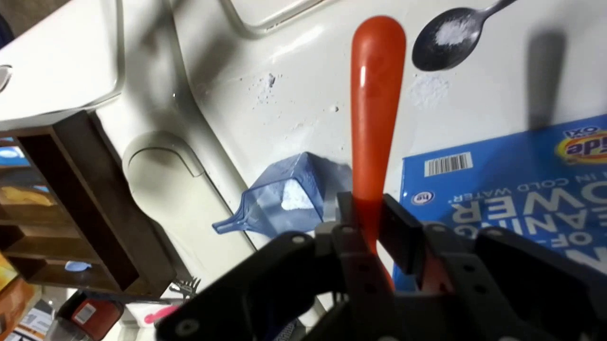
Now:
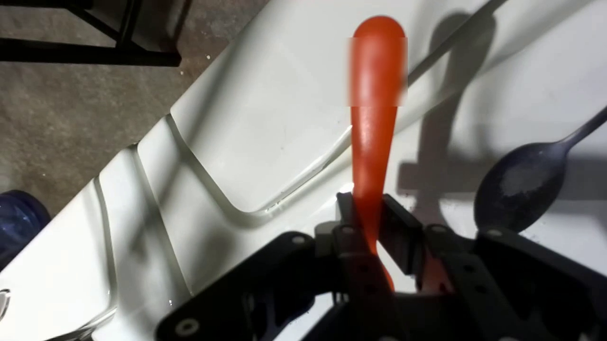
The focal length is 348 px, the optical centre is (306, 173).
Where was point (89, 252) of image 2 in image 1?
[100, 40]
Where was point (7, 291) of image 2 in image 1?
[9, 67]
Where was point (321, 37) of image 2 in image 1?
out of view
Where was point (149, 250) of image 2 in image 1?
[160, 46]
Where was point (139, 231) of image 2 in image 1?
[151, 27]
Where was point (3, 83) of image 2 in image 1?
out of view
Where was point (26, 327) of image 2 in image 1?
[28, 101]
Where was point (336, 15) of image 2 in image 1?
out of view
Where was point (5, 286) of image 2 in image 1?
[7, 62]
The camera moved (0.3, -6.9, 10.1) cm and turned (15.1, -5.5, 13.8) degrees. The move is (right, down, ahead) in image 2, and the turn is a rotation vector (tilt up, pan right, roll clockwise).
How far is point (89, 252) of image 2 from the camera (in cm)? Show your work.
In image 1: (100, 40)
Lens distortion: small
With the camera's turn undone = (100, 40) rotated by (-15.1, 5.5, -13.8) degrees = (138, 184)
Disparity in y = 184 - 252 = -68 px
Pixels from centre = 184 - 173 = 11 px
Depth = (focal length * move down - pixels from centre * move ahead) / disparity = (348 * (-6.9) - 11 * 10.1) / (-68) = (-2401.2 - 111.1) / (-68) = -2512.3 / (-68) = 36.9 cm
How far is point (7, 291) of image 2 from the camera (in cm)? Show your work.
In image 1: (9, 67)
Lens distortion: small
With the camera's turn undone = (9, 67) rotated by (-15.1, 5.5, -13.8) degrees = (62, 228)
Disparity in y = 228 - 291 = -63 px
Pixels from centre = 228 - 173 = 55 px
Depth = (focal length * move down - pixels from centre * move ahead) / disparity = (348 * (-6.9) - 55 * 10.1) / (-63) = (-2401.2 - 555.5) / (-63) = -2956.7 / (-63) = 46.9 cm
